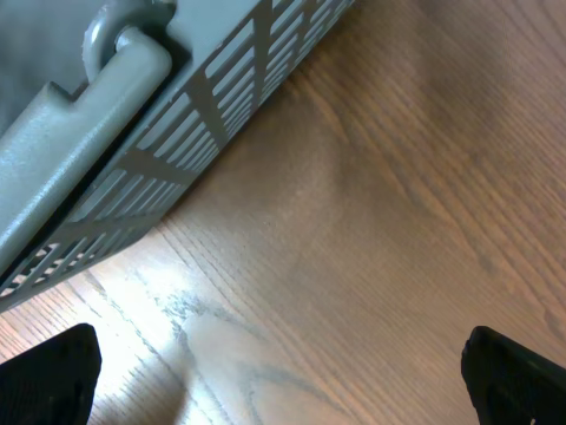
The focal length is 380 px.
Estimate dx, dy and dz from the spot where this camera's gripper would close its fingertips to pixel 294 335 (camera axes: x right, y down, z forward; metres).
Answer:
(0.012, 0.078, 0.252)

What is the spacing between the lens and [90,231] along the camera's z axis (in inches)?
6.64

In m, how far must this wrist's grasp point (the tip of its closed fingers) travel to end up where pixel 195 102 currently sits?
0.10

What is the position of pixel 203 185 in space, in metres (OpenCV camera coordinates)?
(-0.073, -0.024, 0.350)

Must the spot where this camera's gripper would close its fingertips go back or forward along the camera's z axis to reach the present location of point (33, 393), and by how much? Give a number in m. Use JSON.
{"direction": "back", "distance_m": 0.021}

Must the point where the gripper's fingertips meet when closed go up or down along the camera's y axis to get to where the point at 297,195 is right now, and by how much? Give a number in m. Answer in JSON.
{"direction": "up", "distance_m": 0.049}

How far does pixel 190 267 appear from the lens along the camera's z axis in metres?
0.35

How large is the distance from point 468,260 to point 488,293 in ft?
0.12

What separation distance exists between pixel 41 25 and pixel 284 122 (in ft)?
0.73

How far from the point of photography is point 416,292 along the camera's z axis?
13.80 inches

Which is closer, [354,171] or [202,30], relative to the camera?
[202,30]

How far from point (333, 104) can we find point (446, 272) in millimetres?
186

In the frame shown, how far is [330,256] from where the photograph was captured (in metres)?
0.35

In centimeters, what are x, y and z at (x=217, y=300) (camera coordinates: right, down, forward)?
(-5.9, 8.0, 34.7)

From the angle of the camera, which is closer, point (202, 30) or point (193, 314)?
point (202, 30)

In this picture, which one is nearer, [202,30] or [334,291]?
[202,30]

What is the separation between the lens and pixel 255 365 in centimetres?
34.6

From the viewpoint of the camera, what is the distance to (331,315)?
0.35 m

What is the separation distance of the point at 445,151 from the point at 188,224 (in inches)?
9.67

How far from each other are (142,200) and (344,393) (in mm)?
259

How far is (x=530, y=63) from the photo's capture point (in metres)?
0.36

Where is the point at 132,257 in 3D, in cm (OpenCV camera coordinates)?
(-13.7, 4.1, 34.6)

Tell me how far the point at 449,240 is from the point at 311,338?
15.5 cm

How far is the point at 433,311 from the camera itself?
0.35 m

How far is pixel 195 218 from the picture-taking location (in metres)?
0.35
